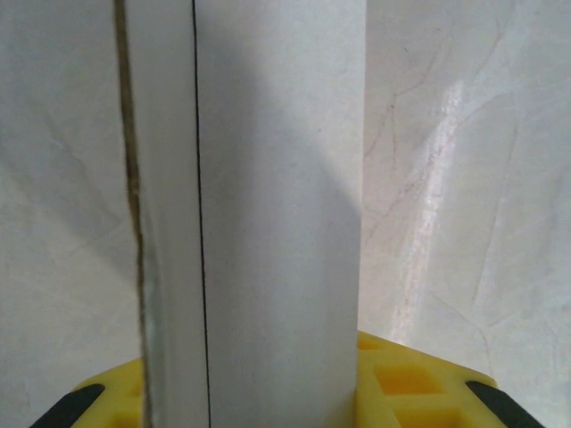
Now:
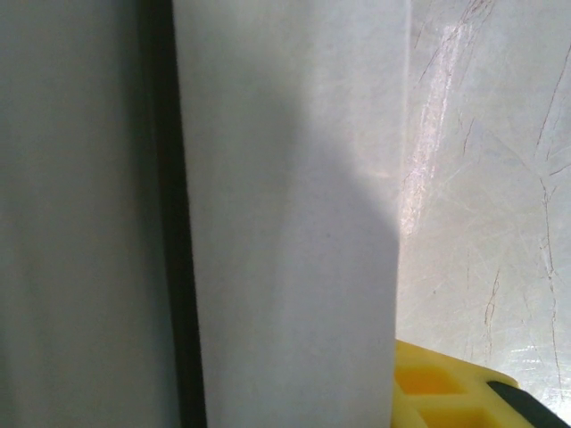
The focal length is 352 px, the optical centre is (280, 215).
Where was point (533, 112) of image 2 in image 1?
[467, 273]
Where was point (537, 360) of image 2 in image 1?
out of view
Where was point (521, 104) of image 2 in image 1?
[455, 267]
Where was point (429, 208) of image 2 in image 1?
hidden
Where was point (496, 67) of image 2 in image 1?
[430, 237]
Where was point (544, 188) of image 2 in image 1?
[484, 338]
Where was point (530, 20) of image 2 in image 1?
[456, 198]
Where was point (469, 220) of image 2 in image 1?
hidden
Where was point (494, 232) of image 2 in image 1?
hidden
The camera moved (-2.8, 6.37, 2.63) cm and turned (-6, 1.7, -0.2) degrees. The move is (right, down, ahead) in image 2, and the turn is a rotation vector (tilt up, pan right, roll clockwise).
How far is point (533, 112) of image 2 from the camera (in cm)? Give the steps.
Match in image 1: (467, 273)
Lens distortion: small
Without the rotation = (467, 273) rotated by (6, -1.7, 0.2) degrees = (452, 236)
Disparity in y = 236 - 112 = 124 px
Pixels from centre = 236 - 215 = 21 px
Depth = (focal length * move down - pixels from centre * move ahead) / disparity = (352 * 6.37 - 21 * 2.63) / 124 = (2242.24 - 55.23) / 124 = 2187.01 / 124 = 17.6 cm
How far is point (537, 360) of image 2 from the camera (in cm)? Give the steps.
Match in image 1: out of view, so can't triangulate
Depth ~ 20.5 cm
